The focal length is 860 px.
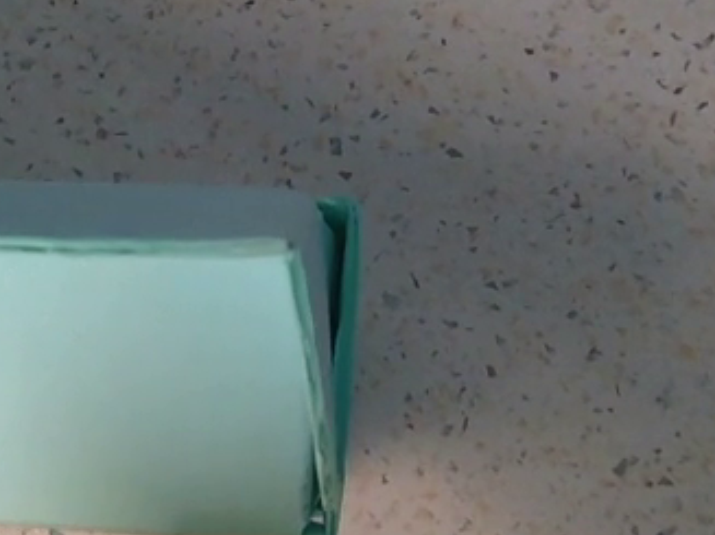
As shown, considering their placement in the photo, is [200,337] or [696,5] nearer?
[200,337]

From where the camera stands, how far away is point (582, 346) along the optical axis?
0.665 feet

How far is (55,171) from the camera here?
0.682ft

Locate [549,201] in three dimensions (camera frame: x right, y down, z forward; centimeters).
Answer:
(4.5, -1.6, 20.9)

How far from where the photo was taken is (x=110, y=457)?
0.290 feet

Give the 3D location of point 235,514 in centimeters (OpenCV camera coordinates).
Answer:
(-1.4, 2.7, 9.4)

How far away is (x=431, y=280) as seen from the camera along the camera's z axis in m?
0.205

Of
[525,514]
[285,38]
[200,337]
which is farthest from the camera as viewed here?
[285,38]

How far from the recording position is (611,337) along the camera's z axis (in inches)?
8.01

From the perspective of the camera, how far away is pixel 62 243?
85 mm

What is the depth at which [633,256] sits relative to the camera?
20.7 cm

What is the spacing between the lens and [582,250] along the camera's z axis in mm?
207

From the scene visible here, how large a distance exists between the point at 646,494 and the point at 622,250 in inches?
2.17

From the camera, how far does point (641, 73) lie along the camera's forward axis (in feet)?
0.710

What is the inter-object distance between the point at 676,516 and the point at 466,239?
0.076 metres

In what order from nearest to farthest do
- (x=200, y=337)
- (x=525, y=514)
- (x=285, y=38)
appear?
(x=200, y=337), (x=525, y=514), (x=285, y=38)

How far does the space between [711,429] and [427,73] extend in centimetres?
10.5

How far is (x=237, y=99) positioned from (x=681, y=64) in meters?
0.108

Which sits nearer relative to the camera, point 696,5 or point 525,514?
point 525,514

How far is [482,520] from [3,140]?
0.486ft

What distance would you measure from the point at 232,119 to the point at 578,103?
0.084m

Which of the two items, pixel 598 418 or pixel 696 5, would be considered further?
pixel 696 5

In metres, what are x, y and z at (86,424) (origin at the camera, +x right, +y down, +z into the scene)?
(-0.029, 0.017, 0.087)
